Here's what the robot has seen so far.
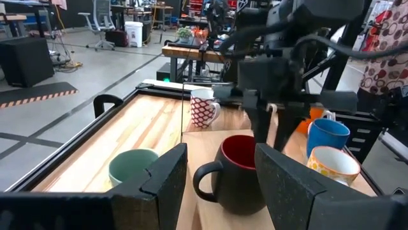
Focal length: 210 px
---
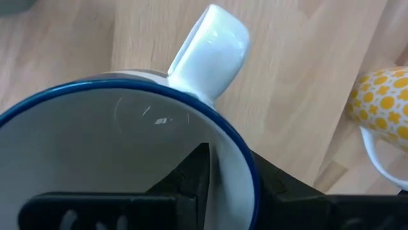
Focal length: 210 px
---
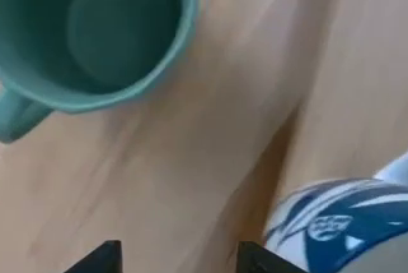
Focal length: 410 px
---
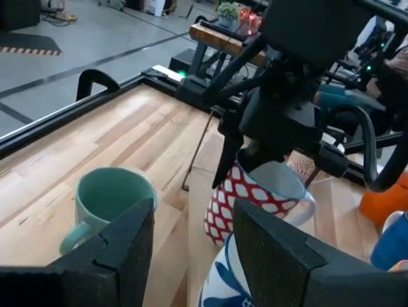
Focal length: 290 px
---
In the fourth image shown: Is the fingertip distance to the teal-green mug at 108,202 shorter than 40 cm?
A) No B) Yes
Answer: B
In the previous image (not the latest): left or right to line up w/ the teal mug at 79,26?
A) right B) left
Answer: B
